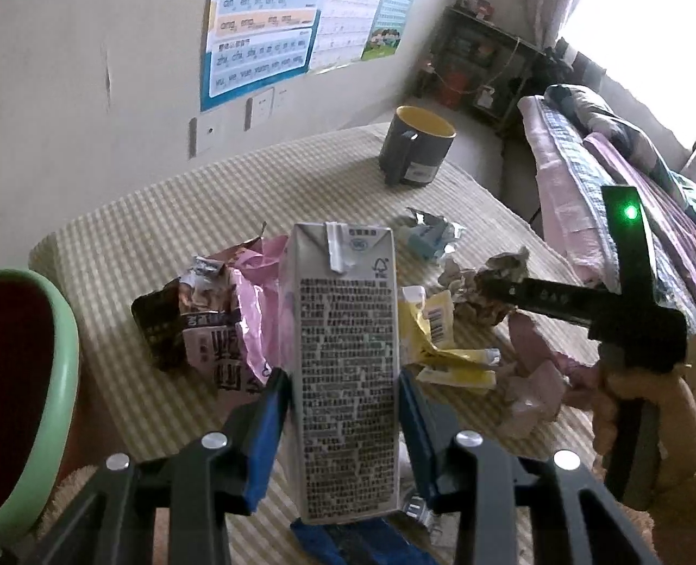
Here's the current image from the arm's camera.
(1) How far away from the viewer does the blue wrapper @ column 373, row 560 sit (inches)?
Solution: 5.6 inches
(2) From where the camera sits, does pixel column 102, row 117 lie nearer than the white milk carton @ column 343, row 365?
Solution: No
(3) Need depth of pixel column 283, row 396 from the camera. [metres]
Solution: 0.105 metres
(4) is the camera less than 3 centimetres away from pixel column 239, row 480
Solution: No
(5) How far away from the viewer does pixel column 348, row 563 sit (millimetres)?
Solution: 143 millimetres
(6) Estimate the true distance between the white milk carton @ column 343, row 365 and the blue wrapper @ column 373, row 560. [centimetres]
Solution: 13.6 centimetres
